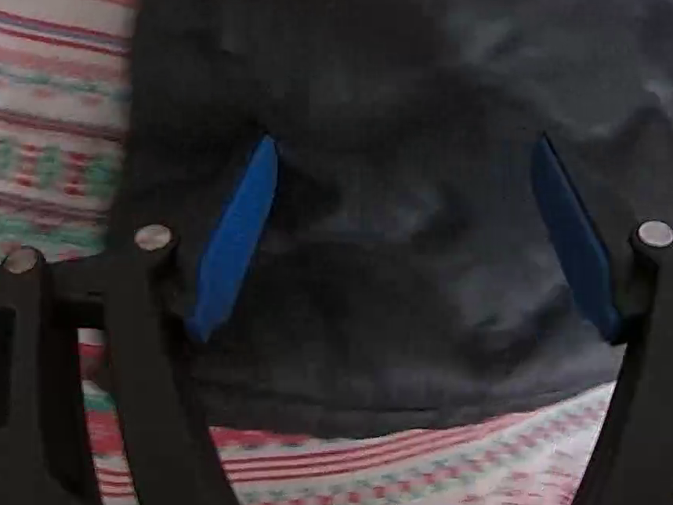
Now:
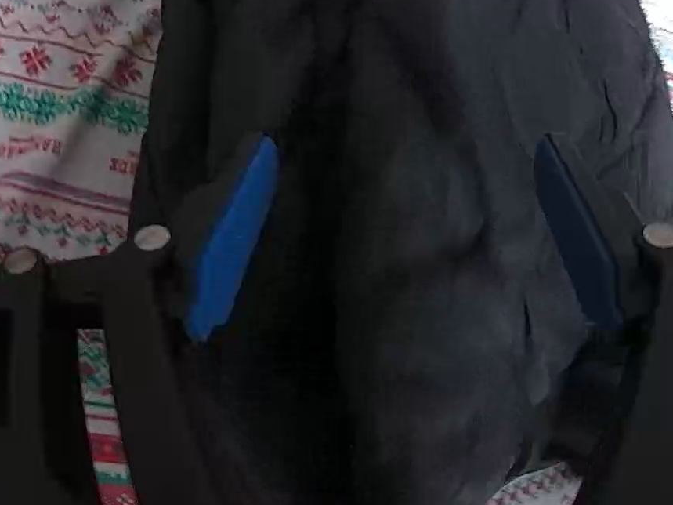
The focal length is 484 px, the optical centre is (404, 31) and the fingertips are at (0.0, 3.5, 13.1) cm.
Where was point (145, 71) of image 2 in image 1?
out of view
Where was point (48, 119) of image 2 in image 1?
out of view
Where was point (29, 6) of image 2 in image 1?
out of view
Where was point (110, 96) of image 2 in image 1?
out of view
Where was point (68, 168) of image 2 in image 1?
out of view
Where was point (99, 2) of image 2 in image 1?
out of view
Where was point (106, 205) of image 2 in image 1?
[50, 36]
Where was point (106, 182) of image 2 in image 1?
[54, 7]
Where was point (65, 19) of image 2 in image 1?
out of view
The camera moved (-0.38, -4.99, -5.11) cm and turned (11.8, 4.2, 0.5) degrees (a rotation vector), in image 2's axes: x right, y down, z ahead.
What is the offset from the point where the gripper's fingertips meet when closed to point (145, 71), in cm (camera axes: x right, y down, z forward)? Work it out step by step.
Same point in image 1: out of view, so can't triangulate
Depth by eye: about 22.8 cm
Right of the camera: about -13.6 cm
Down from the camera: about 2.1 cm
From the fingertips = (right, down, depth) - fingertips = (-13.6, 2.1, 22.8) - (0.0, 3.5, 13.1) = (-13.6, -1.4, 9.7) cm
If I closed now, would that point be between the fingertips? no
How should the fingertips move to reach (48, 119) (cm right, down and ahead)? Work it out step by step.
Same point in image 1: out of view, so can't triangulate
Depth by eye: about 18.5 cm
Right of the camera: about -17.2 cm
Down from the camera: about 4.3 cm
From the fingertips = (right, down, depth) - fingertips = (-17.2, 4.3, 18.5) - (0.0, 3.5, 13.1) = (-17.2, 0.8, 5.4) cm
If I closed now, would that point be between the fingertips? no
